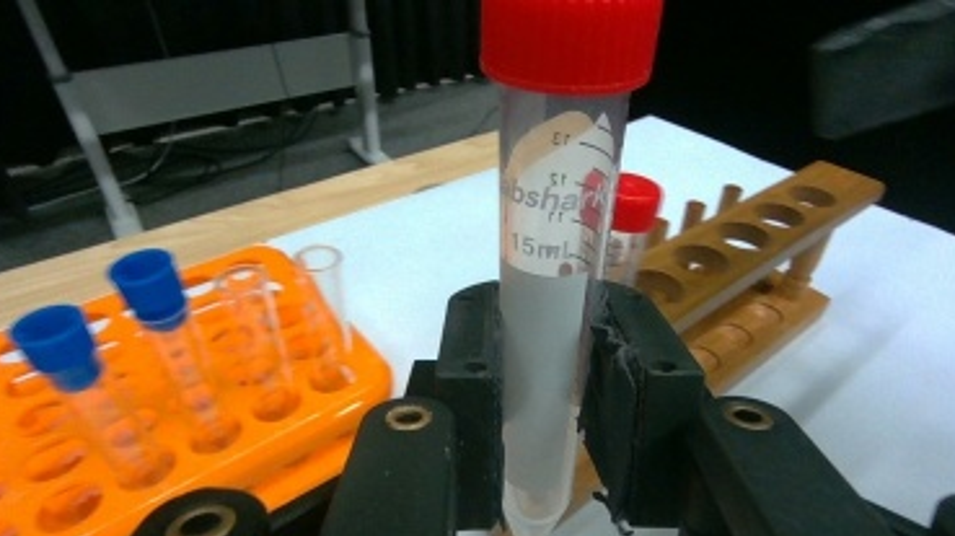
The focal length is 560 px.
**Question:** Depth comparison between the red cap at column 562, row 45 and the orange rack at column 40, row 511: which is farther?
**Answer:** the orange rack

